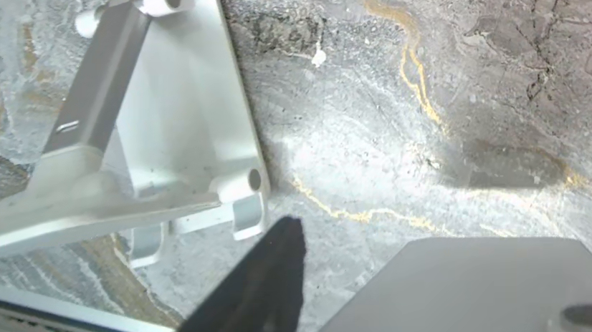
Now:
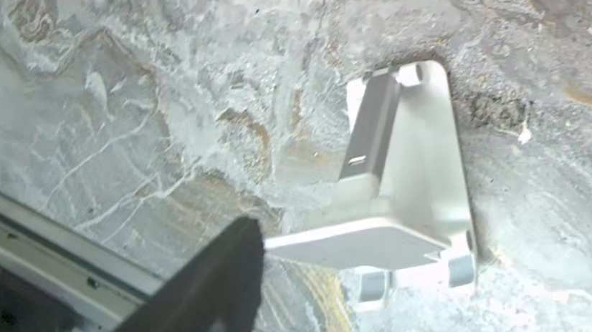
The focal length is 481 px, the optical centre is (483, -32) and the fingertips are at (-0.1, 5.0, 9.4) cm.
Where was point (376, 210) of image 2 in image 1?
[79, 196]
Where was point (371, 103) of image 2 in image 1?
[100, 46]
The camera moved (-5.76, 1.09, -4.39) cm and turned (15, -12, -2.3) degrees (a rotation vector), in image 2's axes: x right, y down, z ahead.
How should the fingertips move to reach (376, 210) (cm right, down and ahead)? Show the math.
In image 1: (79, 196)
Lens distortion: small
Without the rotation = (79, 196) rotated by (-15, 12, 2.3) degrees = (170, 308)
Disparity in x = 170 − 376 = -206 px
Pixels from centre = 170 − 483 = -313 px
Depth = (focal length × move right − pixels from centre × move ahead) / disparity = (481 × (-5.76) − (-313) × (-4.39)) / (-206) = (-2770.56 − 1374.07) / (-206) = -4144.63 / (-206) = 20.1 cm
Right of the camera ≈ -4.4 cm
Down from the camera ≈ 9.5 cm
From the fingertips = (right, down, depth) − fingertips = (-4.4, 9.5, 20.1) − (-0.1, 5.0, 9.4) = (-4.3, 4.5, 10.7) cm
Would closing now pinch that exact spot? no
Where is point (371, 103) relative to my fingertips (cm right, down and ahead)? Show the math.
In image 1: (100, 46)
Lens distortion: small
Without the rotation = (100, 46) rotated by (-15, 12, 2.3) degrees = (219, 151)
Disparity in x = 219 − 371 = -152 px
Pixels from centre = 219 − 483 = -264 px
Depth = (focal length × move right − pixels from centre × move ahead) / disparity = (481 × (-5.76) − (-264) × (-4.39)) / (-152) = (-2770.56 − 1158.96) / (-152) = -3929.52 / (-152) = 25.9 cm
Right of the camera ≈ -6.0 cm
Down from the camera ≈ 6.8 cm
From the fingertips = (right, down, depth) − fingertips = (-6.0, 6.8, 25.9) − (-0.1, 5.0, 9.4) = (-5.9, 1.8, 16.5) cm
Would closing now pinch that exact spot? no
